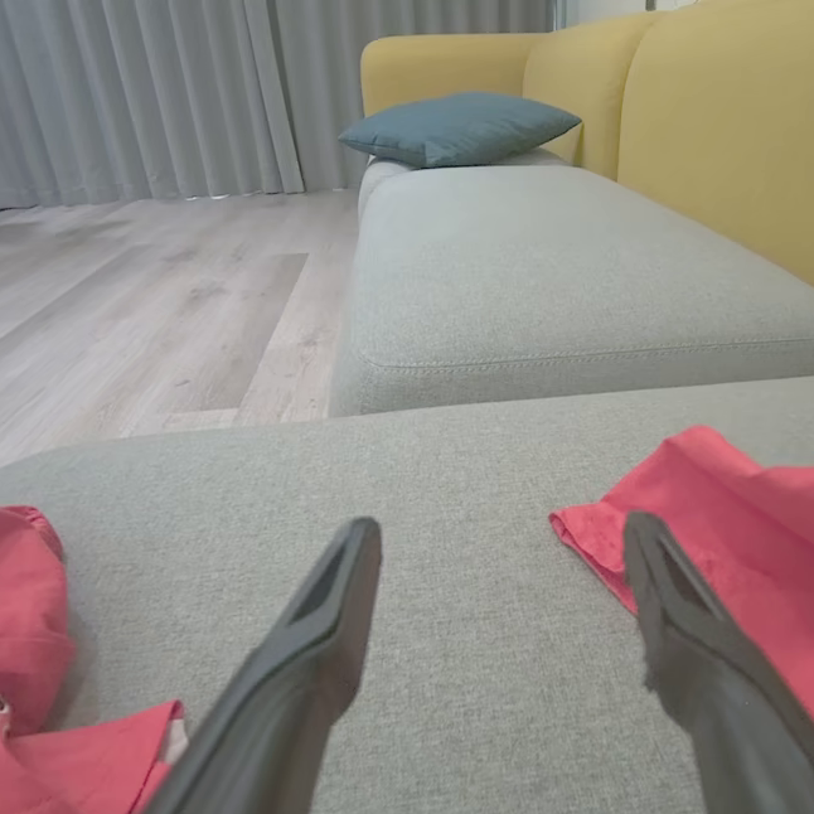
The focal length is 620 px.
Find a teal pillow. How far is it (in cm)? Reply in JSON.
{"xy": [474, 127], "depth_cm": 151.5}
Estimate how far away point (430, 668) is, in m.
0.224
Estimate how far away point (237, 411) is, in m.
1.205
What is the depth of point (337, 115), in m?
3.240
